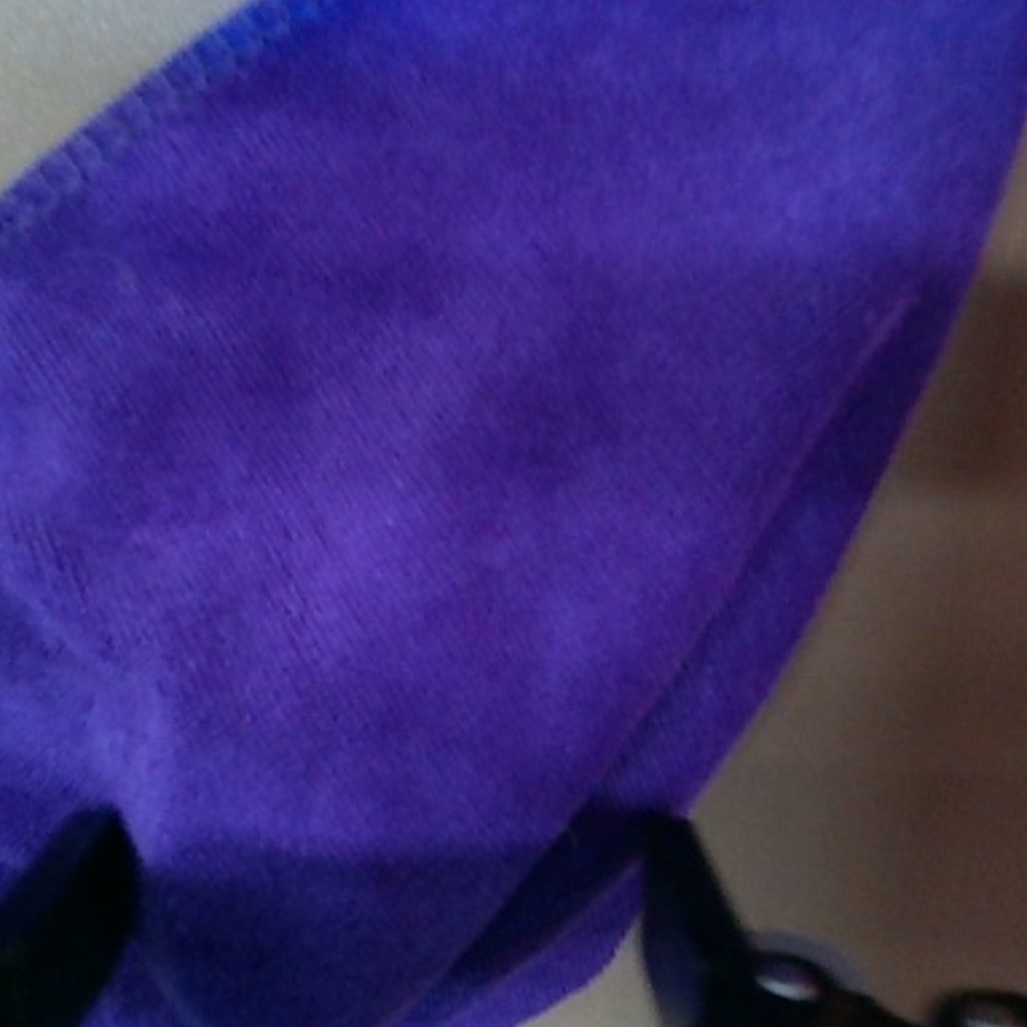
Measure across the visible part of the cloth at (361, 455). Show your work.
True size ≈ 12.1 cm
Endpoints: (102, 115), (635, 815)
Size in pixels = sqrt((635 - 102)^2 + (815 - 115)^2) = 880 px
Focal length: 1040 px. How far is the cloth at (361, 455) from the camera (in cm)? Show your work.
Distance from the camera = focal length * true size / size in pixels = 1040 * 12.1 / 880 = 14.3 cm
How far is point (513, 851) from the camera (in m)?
0.14
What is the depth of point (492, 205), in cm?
12.8
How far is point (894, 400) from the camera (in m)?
0.14
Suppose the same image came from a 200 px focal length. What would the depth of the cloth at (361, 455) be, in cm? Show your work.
Distance from the camera = focal length * true size / size in pixels = 200 * 12.1 / 880 = 2.8 cm
